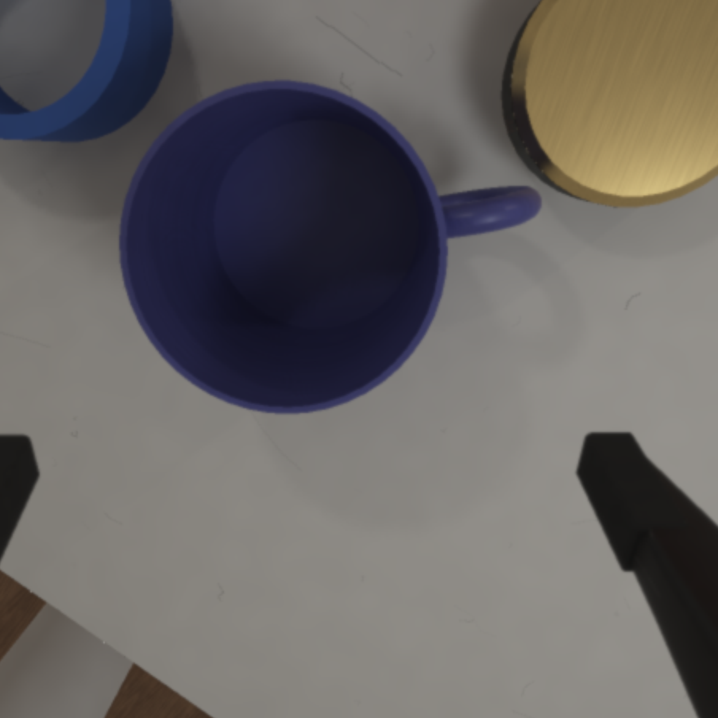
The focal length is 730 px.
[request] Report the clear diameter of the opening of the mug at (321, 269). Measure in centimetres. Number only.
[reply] 9.2
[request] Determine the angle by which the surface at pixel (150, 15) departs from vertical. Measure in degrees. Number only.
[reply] 0
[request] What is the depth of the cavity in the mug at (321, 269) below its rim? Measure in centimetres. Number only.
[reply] 9.1
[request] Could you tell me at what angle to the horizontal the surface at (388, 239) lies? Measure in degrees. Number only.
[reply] 0
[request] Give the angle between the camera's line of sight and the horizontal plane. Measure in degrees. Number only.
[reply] 74
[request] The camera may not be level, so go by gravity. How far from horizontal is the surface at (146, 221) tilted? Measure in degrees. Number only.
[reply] 90
